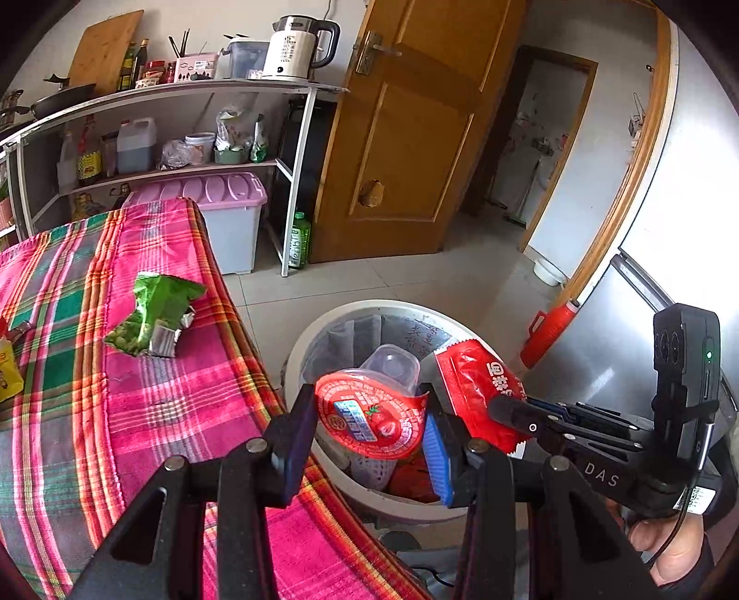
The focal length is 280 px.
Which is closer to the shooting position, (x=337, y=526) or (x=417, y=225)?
(x=337, y=526)

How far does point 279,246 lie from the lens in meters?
1.108

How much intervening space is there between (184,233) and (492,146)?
285.7 centimetres

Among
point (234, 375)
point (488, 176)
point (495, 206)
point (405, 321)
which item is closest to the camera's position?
point (234, 375)

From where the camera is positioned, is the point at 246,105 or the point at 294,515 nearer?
the point at 294,515

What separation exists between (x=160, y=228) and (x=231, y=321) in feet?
0.643

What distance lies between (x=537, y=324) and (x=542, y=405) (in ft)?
3.515

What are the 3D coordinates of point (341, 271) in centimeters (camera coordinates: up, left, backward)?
(20.0, 10.5, -122.5)

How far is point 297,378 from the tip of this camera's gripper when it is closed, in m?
0.113

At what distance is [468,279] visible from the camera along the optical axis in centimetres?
150.4

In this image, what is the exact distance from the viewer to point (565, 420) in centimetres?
14.9

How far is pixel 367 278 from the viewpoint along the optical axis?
4.067 ft

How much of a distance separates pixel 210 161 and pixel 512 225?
311.3 centimetres

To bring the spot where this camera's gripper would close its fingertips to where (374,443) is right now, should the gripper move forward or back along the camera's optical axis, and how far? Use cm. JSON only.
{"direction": "back", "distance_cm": 2.1}

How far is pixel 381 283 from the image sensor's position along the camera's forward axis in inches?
48.71

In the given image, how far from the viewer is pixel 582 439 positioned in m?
0.107

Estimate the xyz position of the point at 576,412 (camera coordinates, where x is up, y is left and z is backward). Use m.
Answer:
(-0.068, -0.153, -0.155)

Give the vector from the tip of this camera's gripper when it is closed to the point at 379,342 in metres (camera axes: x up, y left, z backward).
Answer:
(0.004, -0.018, -0.222)

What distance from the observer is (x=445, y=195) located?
1306 millimetres

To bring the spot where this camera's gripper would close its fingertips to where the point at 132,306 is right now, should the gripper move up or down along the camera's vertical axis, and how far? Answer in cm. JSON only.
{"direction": "up", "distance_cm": 4.4}

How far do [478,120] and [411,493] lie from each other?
1463mm

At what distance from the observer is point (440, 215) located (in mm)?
1388

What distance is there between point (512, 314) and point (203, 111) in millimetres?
1775

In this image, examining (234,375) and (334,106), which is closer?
(234,375)

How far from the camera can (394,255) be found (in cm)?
142.9

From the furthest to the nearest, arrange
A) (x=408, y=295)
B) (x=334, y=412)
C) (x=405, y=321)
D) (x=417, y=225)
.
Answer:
1. (x=417, y=225)
2. (x=408, y=295)
3. (x=405, y=321)
4. (x=334, y=412)

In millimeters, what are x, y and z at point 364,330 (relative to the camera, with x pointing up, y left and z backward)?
(-15, 1, -334)
